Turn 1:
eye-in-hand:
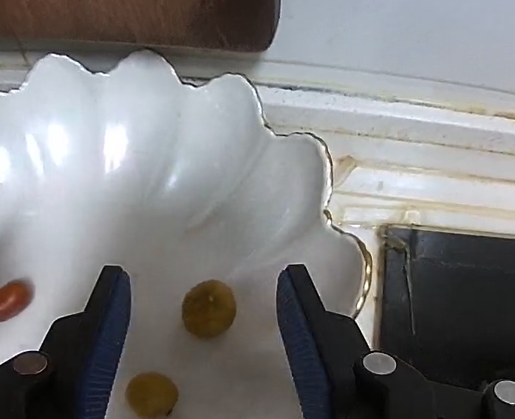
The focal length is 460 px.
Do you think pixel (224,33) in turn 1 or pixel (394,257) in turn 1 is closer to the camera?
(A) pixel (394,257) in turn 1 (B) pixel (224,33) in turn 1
B
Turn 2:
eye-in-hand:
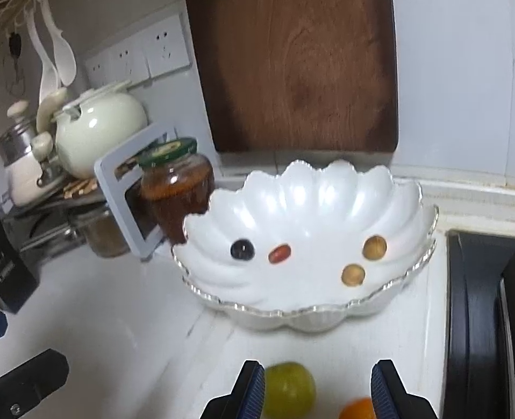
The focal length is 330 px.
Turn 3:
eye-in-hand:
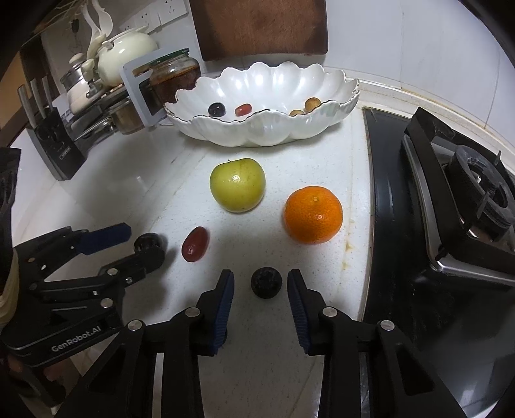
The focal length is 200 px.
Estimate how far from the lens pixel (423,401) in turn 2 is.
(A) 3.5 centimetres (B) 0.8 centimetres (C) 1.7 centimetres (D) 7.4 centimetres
D
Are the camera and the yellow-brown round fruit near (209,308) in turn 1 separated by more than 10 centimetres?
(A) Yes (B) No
A
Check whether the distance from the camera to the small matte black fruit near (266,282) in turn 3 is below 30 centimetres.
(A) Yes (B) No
A
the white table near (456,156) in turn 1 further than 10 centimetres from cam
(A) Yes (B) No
A
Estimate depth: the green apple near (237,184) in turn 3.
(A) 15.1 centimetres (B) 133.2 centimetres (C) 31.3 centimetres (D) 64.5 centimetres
A
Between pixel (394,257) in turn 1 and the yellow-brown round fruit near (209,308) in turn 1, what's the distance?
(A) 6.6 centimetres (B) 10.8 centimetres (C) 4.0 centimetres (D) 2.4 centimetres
B
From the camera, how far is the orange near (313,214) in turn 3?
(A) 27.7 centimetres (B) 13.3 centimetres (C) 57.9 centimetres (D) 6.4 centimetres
B
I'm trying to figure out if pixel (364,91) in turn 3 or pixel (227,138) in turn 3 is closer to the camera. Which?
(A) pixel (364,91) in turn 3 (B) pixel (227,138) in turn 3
B
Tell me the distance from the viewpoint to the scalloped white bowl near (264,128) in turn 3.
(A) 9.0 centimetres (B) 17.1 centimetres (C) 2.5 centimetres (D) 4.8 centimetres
B
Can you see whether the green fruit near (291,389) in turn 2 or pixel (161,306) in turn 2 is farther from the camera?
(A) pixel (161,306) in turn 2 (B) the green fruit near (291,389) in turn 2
A
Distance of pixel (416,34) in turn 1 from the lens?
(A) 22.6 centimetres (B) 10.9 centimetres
A
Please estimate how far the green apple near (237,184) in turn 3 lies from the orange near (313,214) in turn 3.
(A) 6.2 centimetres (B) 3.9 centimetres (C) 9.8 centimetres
A
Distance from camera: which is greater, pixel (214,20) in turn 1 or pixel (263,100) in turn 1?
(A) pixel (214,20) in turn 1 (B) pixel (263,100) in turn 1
B
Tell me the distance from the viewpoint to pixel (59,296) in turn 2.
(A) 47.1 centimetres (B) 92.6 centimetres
A
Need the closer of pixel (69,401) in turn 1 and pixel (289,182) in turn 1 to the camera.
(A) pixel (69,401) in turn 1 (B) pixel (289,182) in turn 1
A
